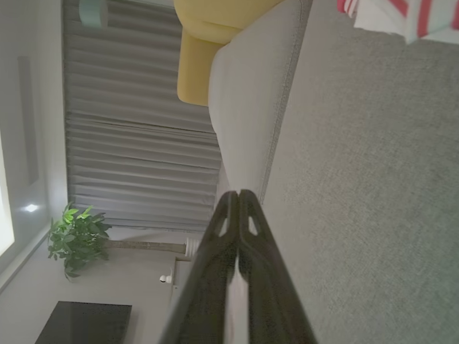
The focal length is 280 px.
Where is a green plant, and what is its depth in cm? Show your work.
Pixel: (78, 236)
Edges: (74, 276), (82, 210)
Apparent size = √((82 − 74)² + (276 − 210)²) = 66 px
Physical size ≈ 75.4 cm
Depth = focal length × physical size ÷ apparent size = 280 × 75.4 ÷ 66 = 319.9 cm
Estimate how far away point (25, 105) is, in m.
3.078
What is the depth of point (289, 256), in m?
0.289
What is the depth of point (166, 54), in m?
3.266
